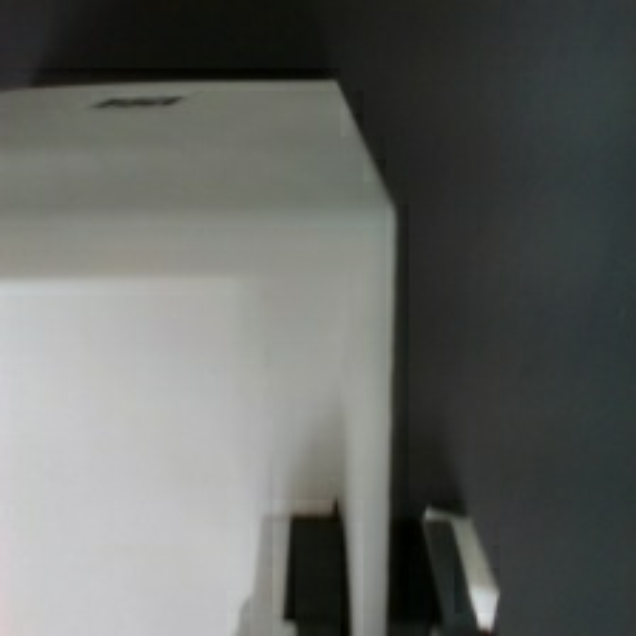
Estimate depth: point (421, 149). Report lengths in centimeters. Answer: 17.6
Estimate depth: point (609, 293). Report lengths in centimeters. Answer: 19.1
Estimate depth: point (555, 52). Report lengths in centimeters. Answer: 17.2
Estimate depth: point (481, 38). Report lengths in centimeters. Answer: 17.0
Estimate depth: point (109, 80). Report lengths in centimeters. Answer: 16.5
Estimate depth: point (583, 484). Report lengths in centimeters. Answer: 20.7
